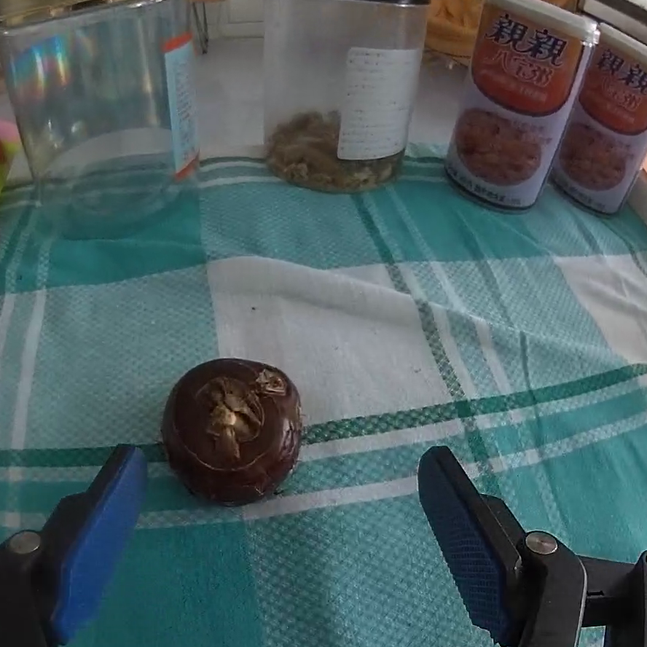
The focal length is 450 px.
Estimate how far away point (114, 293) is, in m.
0.18
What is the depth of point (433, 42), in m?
1.26
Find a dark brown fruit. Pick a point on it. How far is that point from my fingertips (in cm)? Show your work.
Where the fingertips would meet: pixel (280, 450), depth ~ 13.1 cm
Dark brown fruit: pixel (232, 424), depth ~ 12.0 cm
Forward = object depth - fingertip depth = 12.0 - 13.1 = -1.1 cm
Right of the fingertips ~ -1.3 cm
Down from the fingertips ~ -1.0 cm
Distance = sqrt(forward**2 + right**2 + down**2) = sqrt((-1.1)**2 + (-1.3)**2 + (-1.0)**2) = 2.0 cm
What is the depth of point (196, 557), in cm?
11.5
